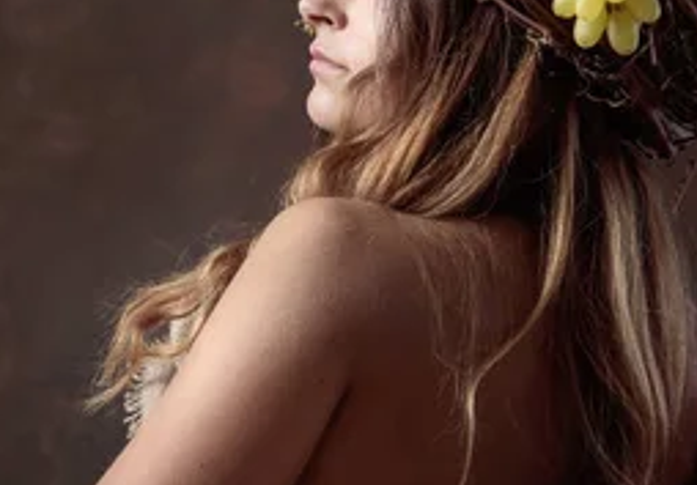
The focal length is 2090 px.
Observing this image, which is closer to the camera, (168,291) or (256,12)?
(168,291)

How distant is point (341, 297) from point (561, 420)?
11.3 inches

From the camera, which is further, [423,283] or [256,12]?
[256,12]

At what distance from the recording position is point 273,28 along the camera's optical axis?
2.59 m

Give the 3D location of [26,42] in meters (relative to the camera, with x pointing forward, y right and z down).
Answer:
(2.53, -0.39, -0.25)

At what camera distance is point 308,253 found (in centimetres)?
167

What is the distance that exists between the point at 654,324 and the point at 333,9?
410 mm

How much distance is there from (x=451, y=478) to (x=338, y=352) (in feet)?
0.60

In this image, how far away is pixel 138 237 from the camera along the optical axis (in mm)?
2581

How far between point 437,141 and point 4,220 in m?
0.84

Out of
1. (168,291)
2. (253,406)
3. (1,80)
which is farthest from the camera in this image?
(1,80)

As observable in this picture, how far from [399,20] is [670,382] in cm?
40

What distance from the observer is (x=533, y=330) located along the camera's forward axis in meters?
1.80

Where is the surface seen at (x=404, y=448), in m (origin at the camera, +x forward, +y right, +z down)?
(1.74, 0.05, 0.17)

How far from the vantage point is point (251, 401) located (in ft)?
5.31

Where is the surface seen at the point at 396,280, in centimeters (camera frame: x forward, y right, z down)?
(170, 4, 3)

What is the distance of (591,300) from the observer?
73.2 inches

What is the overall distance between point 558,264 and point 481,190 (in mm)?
99

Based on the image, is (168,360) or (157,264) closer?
(168,360)

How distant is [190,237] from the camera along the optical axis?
8.52 feet

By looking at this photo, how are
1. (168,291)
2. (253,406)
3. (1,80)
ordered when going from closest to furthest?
(253,406) → (168,291) → (1,80)

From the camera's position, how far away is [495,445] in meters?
1.78

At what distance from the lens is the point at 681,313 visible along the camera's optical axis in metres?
1.90
